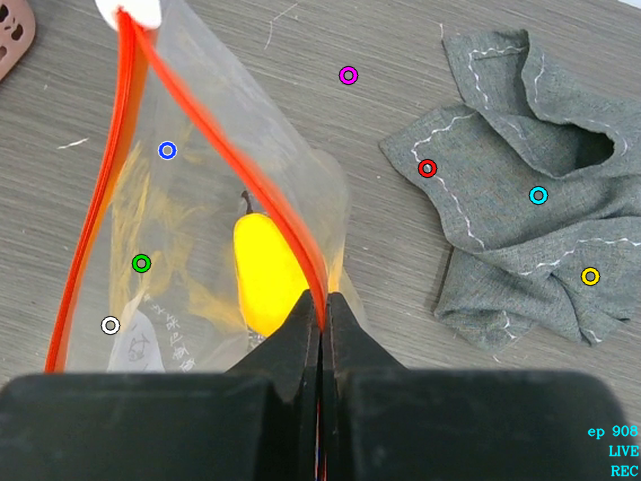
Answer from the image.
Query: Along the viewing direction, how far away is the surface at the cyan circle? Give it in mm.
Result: Around 364 millimetres.
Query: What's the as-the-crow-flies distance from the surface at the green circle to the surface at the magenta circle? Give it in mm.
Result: Just about 246 millimetres.
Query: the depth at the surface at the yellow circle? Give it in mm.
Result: About 355 millimetres from the camera.
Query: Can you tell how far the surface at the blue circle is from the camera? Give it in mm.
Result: It's about 385 millimetres away.
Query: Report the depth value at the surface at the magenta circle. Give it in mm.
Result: The depth is 402 millimetres.
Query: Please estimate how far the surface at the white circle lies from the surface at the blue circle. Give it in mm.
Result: ~155 millimetres
